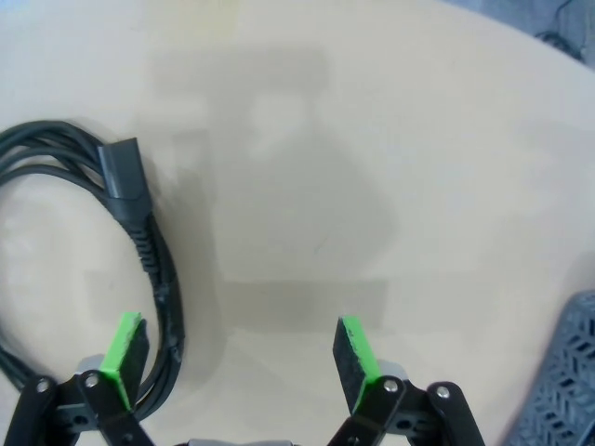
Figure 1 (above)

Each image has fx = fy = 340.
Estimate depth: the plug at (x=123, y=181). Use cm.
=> 12.1
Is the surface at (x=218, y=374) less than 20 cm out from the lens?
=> yep
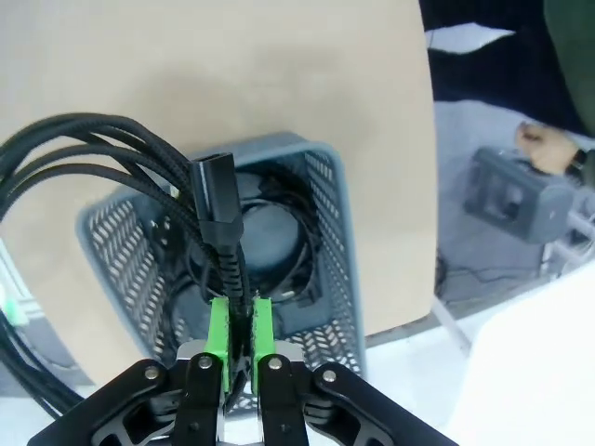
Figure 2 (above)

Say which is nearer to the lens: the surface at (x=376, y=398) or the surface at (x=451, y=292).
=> surface at (x=376, y=398)
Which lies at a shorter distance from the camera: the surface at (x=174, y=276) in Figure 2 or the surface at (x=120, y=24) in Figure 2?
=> surface at (x=120, y=24) in Figure 2
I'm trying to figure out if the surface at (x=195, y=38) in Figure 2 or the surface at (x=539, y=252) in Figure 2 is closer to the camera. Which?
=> surface at (x=195, y=38) in Figure 2
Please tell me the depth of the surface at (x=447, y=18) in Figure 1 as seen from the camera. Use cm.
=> 13.9
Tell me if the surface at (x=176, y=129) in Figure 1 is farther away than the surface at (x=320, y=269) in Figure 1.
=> nope
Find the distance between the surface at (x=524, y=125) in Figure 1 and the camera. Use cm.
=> 15.8
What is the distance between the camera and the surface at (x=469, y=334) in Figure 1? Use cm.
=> 18.6
